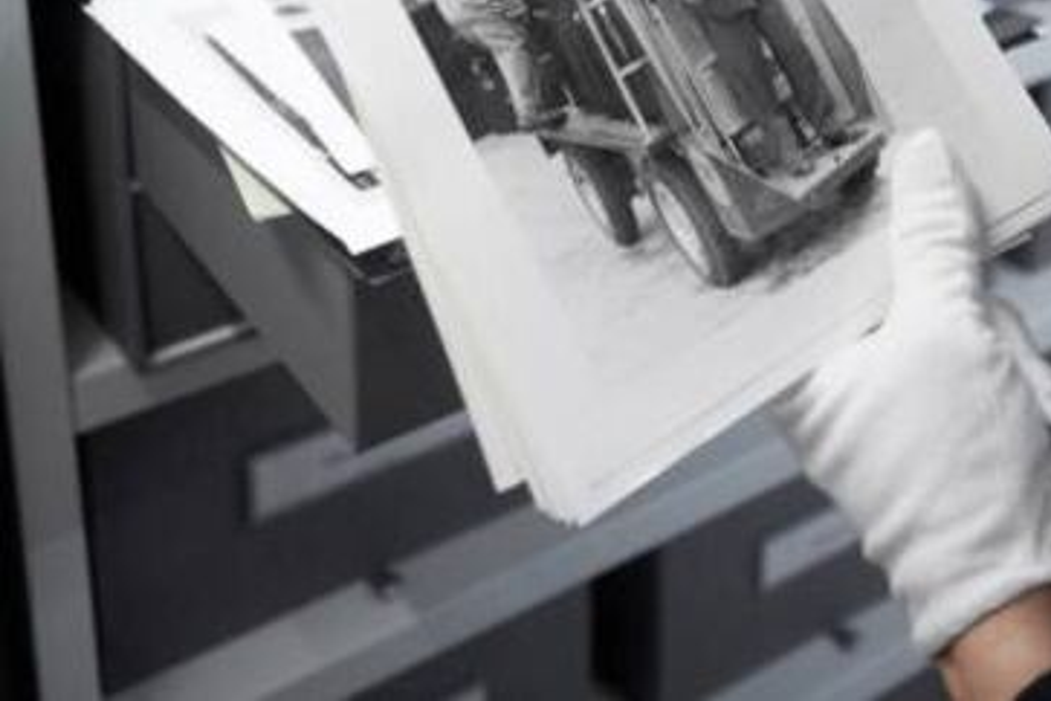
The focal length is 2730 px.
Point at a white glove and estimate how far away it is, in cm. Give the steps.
Position in the image: (939, 427)
Edges: (898, 149), (968, 624)
Apparent size = √((968 − 898)² + (624 − 149)²) = 480 px
Physical size ≈ 15.9 cm
Depth = focal length × physical size / apparent size = 2730 × 15.9 / 480 = 90.4 cm
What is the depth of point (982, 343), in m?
0.91
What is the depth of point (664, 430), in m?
0.85
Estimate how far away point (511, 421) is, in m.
0.82
